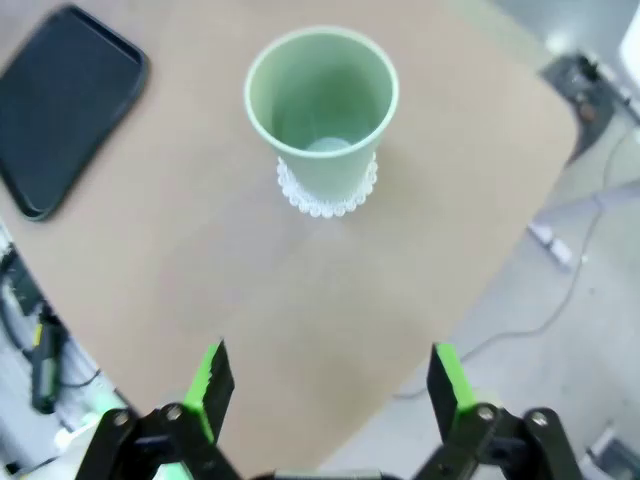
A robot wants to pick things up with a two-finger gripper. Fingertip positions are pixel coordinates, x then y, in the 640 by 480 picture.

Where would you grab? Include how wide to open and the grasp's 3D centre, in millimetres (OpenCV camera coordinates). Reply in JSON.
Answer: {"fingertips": [[332, 143], [356, 191]], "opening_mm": 34, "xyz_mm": [13, -50, 215]}

